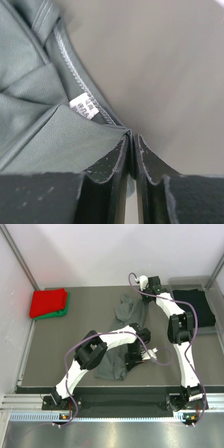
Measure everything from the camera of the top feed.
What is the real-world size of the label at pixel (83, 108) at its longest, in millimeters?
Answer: 22 mm.
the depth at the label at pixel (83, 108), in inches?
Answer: 6.2 in.
